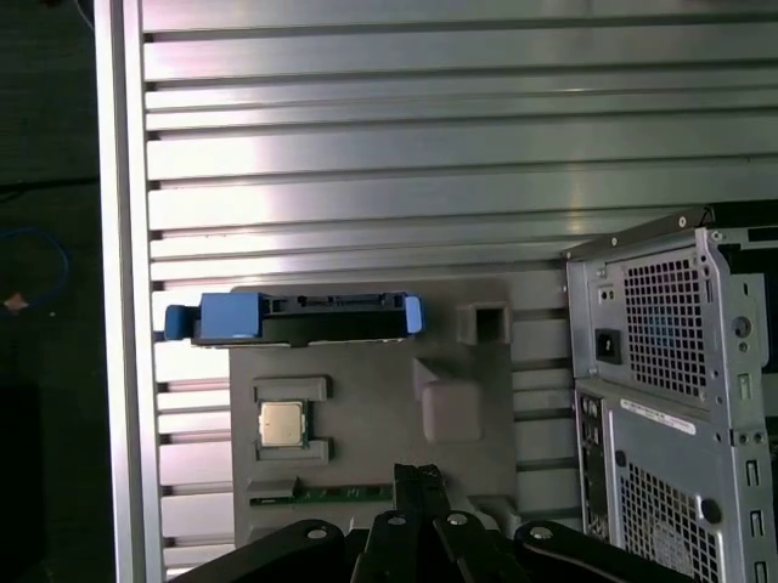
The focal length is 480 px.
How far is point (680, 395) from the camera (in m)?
0.26
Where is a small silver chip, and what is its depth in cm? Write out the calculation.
Position in the image: (282, 418)
Endpoints: (259, 423), (304, 423)
Size in the image = 304 − 259 = 45 px
Actual size ≈ 3.3 cm
Depth = focal length × actual size ÷ size in the image = 480 × 3.3 ÷ 45 = 35.2 cm
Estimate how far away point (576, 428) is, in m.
0.37
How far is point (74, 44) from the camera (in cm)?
117.8
